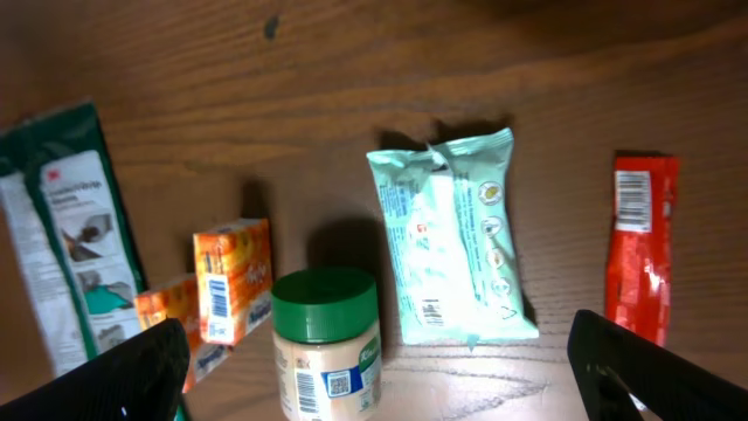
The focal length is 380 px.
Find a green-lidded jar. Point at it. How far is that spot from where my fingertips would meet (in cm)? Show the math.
Where the fingertips would meet: pixel (369, 348), depth ~ 9.5 cm
Green-lidded jar: pixel (325, 313), depth ~ 20.8 cm
Forward = object depth - fingertip depth = 20.8 - 9.5 = 11.3 cm
Right of the fingertips ~ -2.4 cm
Down from the fingertips ~ 2.3 cm
Straight-line distance = sqrt(forward**2 + right**2 + down**2) = sqrt(11.3**2 + (-2.4)**2 + 2.3**2) = 11.8 cm
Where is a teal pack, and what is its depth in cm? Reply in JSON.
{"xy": [440, 183], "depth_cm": 21.2}
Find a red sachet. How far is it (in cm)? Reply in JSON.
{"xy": [637, 294], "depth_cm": 20.9}
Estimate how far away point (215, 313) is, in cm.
24.4
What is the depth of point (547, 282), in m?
0.233
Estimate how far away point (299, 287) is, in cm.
23.4
